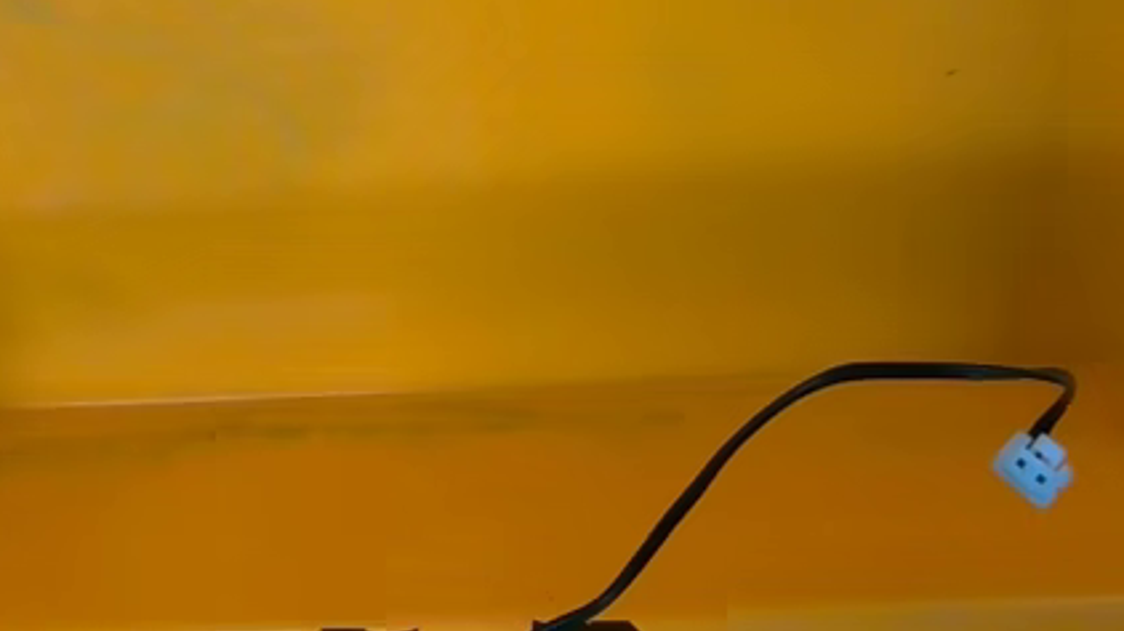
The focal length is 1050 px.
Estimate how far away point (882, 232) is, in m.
0.23
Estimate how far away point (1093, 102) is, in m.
0.21
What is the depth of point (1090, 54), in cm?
21.0
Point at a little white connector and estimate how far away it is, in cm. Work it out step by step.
Pixel: (1032, 467)
Edges: (1010, 441), (1060, 492)
Size in the image = sqrt((1060 - 1010)^2 + (492 - 441)^2) = 71 px
Real size: about 1.4 cm
Distance = focal length * real size / size in the image = 1050 * 1.4 / 71 = 20.7 cm
